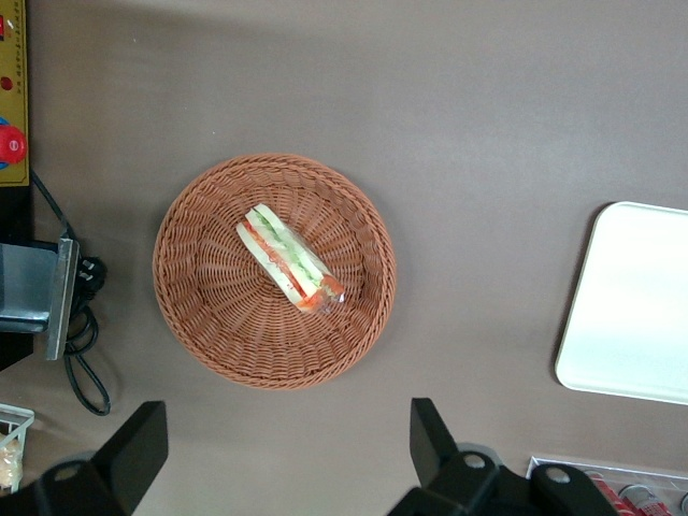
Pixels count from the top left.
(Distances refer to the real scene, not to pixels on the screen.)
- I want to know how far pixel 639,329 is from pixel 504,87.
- Approximately 37.8 centimetres.
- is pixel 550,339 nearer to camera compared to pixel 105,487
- No.
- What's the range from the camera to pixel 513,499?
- Approximately 10.0 centimetres.
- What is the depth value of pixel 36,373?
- Approximately 58.9 centimetres.
